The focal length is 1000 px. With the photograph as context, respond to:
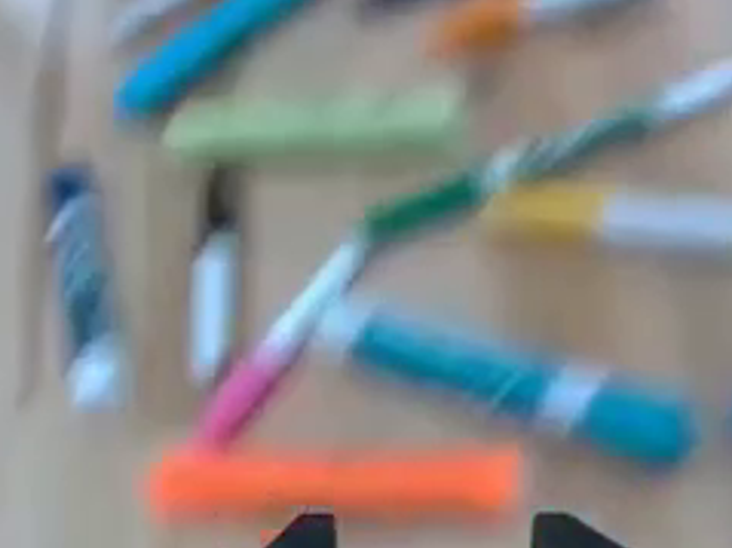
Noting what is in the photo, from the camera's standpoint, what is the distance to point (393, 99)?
39.2 cm

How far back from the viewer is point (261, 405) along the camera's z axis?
0.33 meters

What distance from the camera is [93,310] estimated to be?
1.198 ft

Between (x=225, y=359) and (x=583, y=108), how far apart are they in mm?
154

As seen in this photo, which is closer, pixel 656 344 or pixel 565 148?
pixel 656 344

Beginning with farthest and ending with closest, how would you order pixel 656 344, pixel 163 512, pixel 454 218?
pixel 454 218, pixel 163 512, pixel 656 344

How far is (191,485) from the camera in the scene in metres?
0.31

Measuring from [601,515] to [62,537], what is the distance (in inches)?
7.13

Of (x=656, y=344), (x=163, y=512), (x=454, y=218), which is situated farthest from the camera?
(x=454, y=218)

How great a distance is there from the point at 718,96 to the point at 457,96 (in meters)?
0.09

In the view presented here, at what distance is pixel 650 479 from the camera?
0.28 m

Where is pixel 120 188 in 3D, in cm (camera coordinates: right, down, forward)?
(-10.2, -3.5, 41.6)

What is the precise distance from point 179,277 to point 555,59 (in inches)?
6.35

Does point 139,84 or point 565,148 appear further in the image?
point 139,84

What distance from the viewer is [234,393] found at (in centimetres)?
33.2

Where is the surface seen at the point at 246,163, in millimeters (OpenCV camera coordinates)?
(-48, -43, 398)

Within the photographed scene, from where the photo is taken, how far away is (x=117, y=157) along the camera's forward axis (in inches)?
16.84

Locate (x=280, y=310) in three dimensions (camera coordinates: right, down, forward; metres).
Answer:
(-0.031, 0.014, 0.354)

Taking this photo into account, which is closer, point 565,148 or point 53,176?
point 565,148

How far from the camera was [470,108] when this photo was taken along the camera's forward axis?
1.234 ft

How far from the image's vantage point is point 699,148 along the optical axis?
33.3 centimetres

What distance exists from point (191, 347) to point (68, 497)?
2.69 inches

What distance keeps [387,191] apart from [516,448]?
0.377 ft
